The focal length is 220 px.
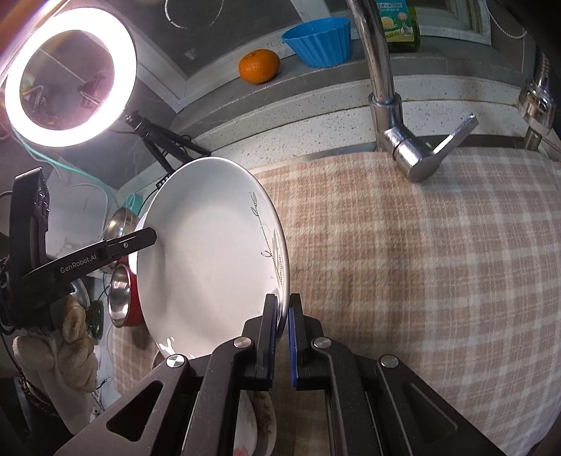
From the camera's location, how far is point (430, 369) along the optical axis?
137 millimetres

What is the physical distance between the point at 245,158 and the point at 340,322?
322mm

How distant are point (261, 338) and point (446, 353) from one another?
17.7cm

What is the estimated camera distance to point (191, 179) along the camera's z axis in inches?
6.68

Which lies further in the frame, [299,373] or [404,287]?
[404,287]

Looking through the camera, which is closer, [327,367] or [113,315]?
[327,367]

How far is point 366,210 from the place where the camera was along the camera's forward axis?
0.212 m

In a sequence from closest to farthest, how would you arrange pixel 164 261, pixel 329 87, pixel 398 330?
pixel 398 330 → pixel 164 261 → pixel 329 87

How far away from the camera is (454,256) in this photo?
15.8cm

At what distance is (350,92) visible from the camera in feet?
0.914

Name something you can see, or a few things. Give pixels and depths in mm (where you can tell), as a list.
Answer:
- ring light (70,74)
- plate (210,253): 174 mm
- steel faucet (382,105): 165 mm

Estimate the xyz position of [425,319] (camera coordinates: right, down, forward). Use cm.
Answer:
(13.0, 6.8, 15.5)

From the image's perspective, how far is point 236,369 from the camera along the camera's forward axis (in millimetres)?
64

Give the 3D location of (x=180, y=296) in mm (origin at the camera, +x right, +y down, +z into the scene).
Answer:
(-96, 49, 185)

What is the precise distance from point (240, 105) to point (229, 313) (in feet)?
1.165

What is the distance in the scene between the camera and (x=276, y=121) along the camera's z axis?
1.169 ft

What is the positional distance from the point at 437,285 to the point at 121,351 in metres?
0.569

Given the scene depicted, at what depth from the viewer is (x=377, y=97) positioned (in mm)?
161
